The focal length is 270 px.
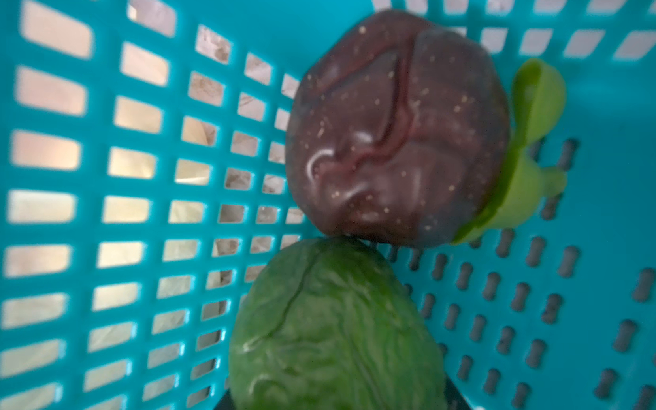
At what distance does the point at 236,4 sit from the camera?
0.073 metres

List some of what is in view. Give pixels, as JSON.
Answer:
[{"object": "wrinkled green fruit", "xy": [338, 346]}, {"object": "maroon fruit", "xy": [395, 132]}]

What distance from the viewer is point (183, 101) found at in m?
0.076

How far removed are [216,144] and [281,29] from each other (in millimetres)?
38

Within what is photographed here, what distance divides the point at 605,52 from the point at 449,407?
94 mm

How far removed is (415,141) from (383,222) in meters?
0.020

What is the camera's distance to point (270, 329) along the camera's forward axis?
2.51 inches

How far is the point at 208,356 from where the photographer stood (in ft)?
0.347

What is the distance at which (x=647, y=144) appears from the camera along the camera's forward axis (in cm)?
7.0

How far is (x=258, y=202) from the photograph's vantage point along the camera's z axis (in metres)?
0.103

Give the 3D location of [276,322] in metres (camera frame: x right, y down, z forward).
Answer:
(-0.012, 0.027, 0.064)

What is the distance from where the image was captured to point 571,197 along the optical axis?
79 mm

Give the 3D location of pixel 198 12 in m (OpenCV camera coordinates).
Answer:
(-0.033, -0.047, 0.072)

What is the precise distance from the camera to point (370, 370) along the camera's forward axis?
0.058 meters

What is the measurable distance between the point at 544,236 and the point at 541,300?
0.020 m
